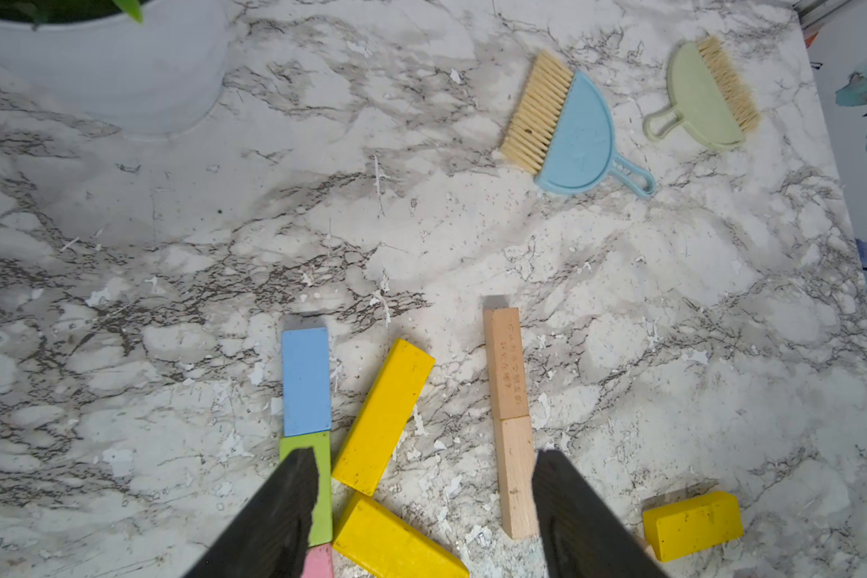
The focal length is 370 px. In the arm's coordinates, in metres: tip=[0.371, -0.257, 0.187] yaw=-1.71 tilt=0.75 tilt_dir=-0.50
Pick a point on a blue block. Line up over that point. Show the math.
Blue block: pixel (305, 381)
Going straight down, the gripper lands at: (344, 389)
Gap right in the picture ≈ -0.025 m
Gap up in the picture ≈ 0.007 m
Picture right, in the arm's axes = (cos(yaw), sin(yaw)) = (cos(-1.71), sin(-1.71)) = (-0.139, -0.990)
Picture up, in the arm's axes = (-sin(yaw), cos(yaw)) = (0.990, -0.139)
Move = gap right × picture right + gap up × picture up = -0.025 × (-0.139, -0.990) + 0.007 × (0.990, -0.139) = (0.010, 0.024) m
New position = tip + move = (0.371, -0.257) + (0.010, 0.024) = (0.381, -0.233) m
Length of the move = √(0.010² + 0.024²) = 0.026 m
Lined up to begin with (within 0.02 m)? 0.026 ≥ 0.02, so no
